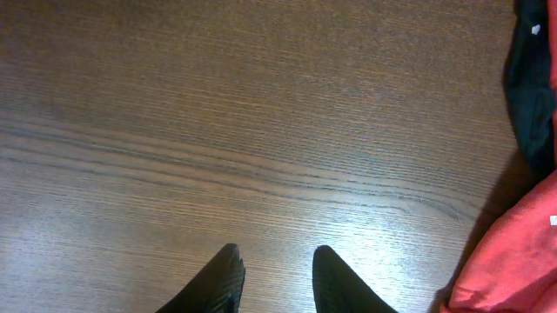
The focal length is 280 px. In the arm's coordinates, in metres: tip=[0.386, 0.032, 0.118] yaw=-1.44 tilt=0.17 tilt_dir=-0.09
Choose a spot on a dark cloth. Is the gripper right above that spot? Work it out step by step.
Dark cloth: pixel (532, 87)
Going straight down, the gripper lands at: (270, 159)
Error right in the picture ≈ 0.178 m
Error up in the picture ≈ 0.054 m
Picture right, in the arm's axes = (cos(yaw), sin(yaw)) = (cos(-1.44), sin(-1.44)) = (0.130, -0.991)
Picture up, in the arm's axes = (-sin(yaw), cos(yaw)) = (0.991, 0.130)
Move = error right · picture right + error up · picture up = 0.178 · (0.130, -0.991) + 0.054 · (0.991, 0.130) = (0.077, -0.169) m
Target = tip + move = (0.386, 0.032) + (0.077, -0.169) = (0.463, -0.137) m
Distance to move = √(0.077² + (-0.169)²) = 0.186 m
Lined up (within 0.02 m)? 0.186 ≥ 0.02, so no
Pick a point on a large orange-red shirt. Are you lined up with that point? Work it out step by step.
Large orange-red shirt: pixel (513, 260)
Going straight down, the gripper lands at: (270, 159)
Error right in the picture ≈ 0.191 m
Error up in the picture ≈ -0.078 m
Picture right, in the arm's axes = (cos(yaw), sin(yaw)) = (cos(-1.44), sin(-1.44)) = (0.130, -0.991)
Picture up, in the arm's axes = (-sin(yaw), cos(yaw)) = (0.991, 0.130)
Move = error right · picture right + error up · picture up = 0.191 · (0.130, -0.991) + (-0.078) · (0.991, 0.130) = (-0.052, -0.199) m
Target = tip + move = (0.386, 0.032) + (-0.052, -0.199) = (0.334, -0.167) m
Distance to move = √((-0.052)² + (-0.199)²) = 0.206 m
Lined up (within 0.02 m)? 0.206 ≥ 0.02, so no
